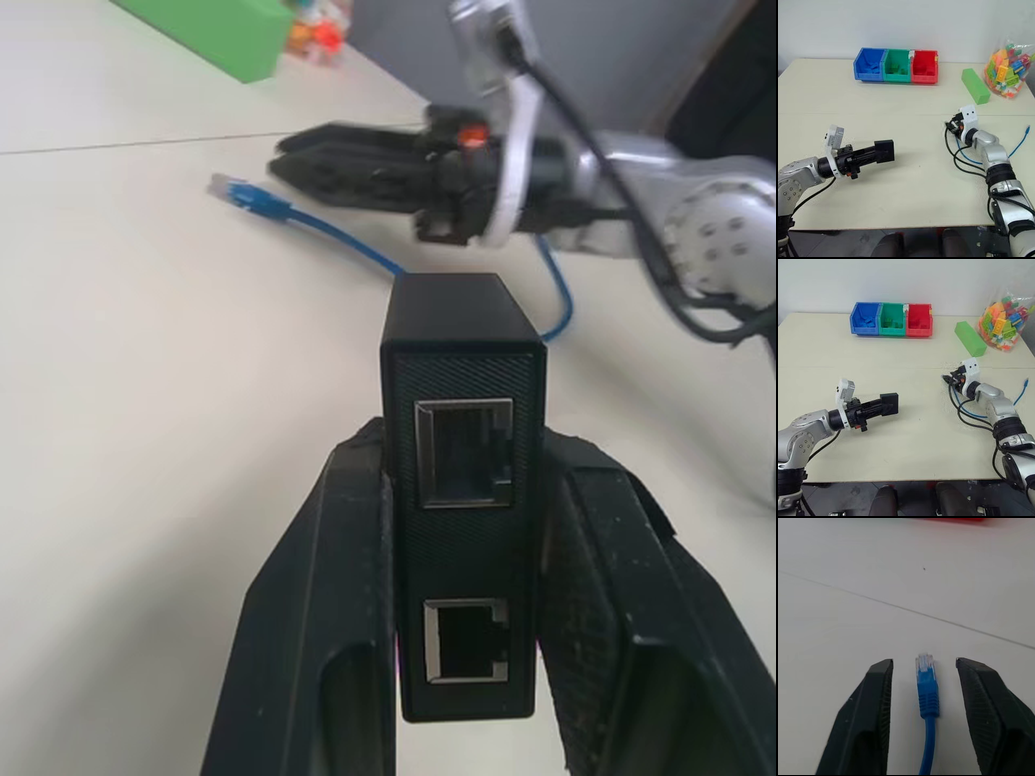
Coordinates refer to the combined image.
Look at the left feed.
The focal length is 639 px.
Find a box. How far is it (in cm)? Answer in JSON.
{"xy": [463, 350], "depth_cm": 7.5}
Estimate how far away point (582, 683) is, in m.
0.067
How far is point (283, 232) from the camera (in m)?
0.345
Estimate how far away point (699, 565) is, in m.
0.065
